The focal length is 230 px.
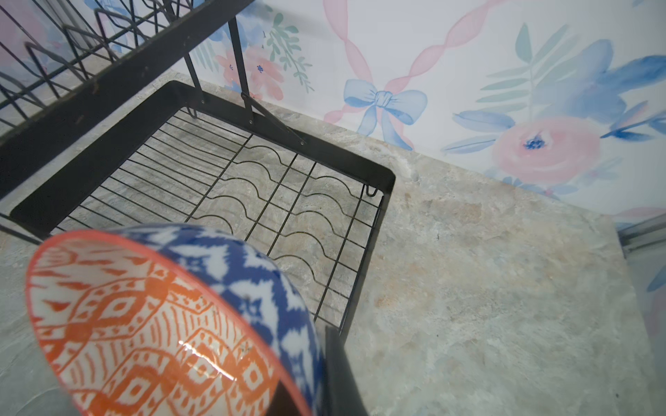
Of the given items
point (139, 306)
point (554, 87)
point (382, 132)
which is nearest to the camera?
point (139, 306)

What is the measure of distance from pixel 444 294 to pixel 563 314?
0.576 feet

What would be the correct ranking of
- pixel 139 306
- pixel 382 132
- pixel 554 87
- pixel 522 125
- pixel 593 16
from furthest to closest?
pixel 382 132 → pixel 522 125 → pixel 554 87 → pixel 593 16 → pixel 139 306

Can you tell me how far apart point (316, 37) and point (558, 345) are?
1.789 feet

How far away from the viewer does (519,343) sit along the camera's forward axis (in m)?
0.315

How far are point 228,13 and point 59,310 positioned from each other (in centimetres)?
21.7

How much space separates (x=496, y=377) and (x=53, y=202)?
614mm

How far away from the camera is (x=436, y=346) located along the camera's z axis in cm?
30.5

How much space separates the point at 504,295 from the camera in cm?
34.3

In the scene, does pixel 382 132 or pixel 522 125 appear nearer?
pixel 522 125

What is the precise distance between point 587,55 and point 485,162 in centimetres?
17.7

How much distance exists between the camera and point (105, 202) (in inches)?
14.17

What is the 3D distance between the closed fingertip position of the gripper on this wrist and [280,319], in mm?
38

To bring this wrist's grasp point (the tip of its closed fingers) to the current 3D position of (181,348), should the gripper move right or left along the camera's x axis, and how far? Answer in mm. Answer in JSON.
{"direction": "left", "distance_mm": 68}

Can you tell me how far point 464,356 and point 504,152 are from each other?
0.321 meters

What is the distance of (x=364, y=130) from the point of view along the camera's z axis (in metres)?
0.471

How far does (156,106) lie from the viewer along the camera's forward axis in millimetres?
395

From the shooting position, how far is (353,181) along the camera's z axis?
38.9cm

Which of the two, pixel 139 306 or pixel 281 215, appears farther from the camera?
pixel 281 215

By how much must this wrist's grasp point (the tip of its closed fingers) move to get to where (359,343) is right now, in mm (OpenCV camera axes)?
(57, 113, 206)

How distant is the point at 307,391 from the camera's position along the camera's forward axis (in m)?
0.060

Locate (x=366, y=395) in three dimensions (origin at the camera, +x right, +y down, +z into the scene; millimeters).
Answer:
(61, 208, 276)

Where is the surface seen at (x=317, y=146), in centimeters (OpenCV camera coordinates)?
(0.3, -9.2, 37.2)

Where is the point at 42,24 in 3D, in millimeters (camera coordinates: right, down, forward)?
(-566, -360, 483)

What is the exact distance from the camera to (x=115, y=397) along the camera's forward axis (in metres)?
0.106

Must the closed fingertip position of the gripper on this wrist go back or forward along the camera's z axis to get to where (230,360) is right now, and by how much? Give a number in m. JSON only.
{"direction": "forward", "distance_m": 0.025}

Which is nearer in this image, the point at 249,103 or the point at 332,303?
the point at 332,303
